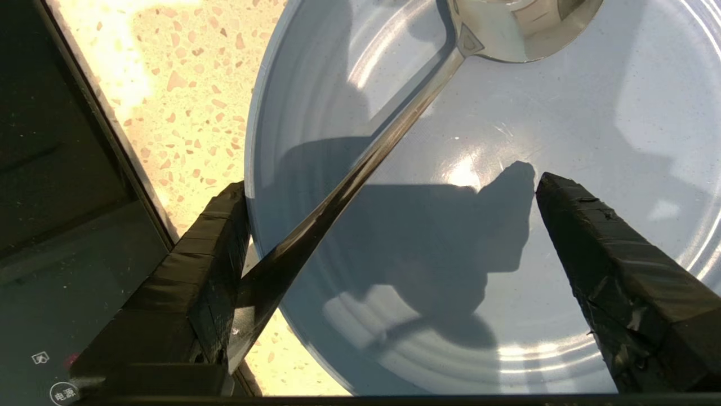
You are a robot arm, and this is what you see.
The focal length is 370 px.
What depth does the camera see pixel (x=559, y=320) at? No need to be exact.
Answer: ~150 mm
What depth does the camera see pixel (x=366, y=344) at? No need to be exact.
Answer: ~146 mm
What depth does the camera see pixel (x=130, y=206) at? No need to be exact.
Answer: ~138 mm
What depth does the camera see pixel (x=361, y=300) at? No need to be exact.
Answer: ~146 mm
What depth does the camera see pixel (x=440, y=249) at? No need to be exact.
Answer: ~143 mm
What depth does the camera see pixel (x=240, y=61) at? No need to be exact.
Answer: ~131 mm
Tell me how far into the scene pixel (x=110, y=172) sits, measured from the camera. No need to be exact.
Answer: ~135 mm
